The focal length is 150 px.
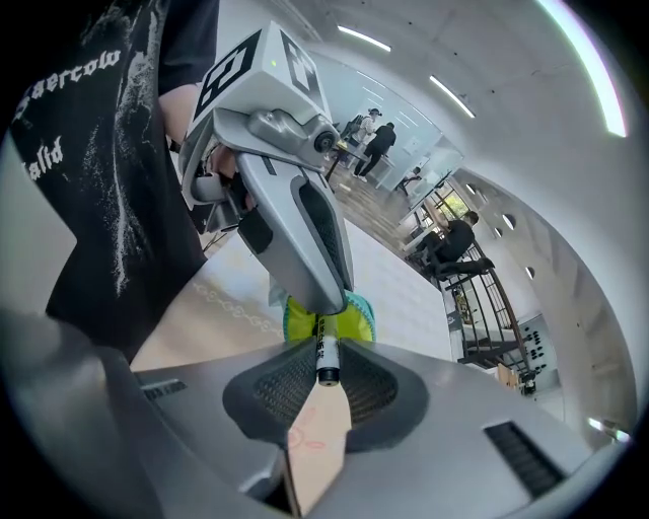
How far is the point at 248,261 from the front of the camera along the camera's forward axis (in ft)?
0.885

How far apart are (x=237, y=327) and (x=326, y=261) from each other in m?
0.194

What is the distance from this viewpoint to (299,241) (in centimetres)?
9.5

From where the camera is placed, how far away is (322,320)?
0.374 feet

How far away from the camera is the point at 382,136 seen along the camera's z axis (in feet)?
8.519

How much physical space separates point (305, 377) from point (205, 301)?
8.64 inches

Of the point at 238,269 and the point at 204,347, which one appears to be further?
the point at 238,269

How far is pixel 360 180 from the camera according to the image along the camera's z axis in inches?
137.18

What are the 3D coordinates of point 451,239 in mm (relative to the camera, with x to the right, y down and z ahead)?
(1642, -303, 1702)

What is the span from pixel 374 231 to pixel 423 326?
211.0cm

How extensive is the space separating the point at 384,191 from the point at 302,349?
486.5 cm

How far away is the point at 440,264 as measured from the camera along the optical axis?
69.32 inches

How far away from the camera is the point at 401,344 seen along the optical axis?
34.3 cm

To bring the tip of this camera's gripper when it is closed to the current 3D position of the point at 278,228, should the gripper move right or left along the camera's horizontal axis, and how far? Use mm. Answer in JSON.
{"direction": "left", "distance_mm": 23}

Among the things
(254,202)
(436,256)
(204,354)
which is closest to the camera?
(254,202)

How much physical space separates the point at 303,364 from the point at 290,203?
9.7 cm

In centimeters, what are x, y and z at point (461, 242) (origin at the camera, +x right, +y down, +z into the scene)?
(176.6, -26.1, 163.8)

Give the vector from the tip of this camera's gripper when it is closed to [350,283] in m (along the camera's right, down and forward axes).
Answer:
(0.026, -0.036, 0.020)

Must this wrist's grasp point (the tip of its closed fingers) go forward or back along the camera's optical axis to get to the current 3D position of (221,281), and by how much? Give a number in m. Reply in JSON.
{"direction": "forward", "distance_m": 0.119}

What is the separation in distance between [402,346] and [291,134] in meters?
0.453

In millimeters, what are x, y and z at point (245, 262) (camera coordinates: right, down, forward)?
(-151, -1, 266)

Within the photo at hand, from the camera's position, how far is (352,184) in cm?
304.4

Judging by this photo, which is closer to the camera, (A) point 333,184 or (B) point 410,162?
(A) point 333,184

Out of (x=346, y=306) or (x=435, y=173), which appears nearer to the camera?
(x=346, y=306)

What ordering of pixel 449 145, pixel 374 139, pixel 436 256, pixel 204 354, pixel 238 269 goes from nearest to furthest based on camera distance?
pixel 204 354, pixel 238 269, pixel 436 256, pixel 374 139, pixel 449 145

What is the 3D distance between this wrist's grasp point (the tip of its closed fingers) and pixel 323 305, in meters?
0.025

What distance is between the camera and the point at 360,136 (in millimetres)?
2789
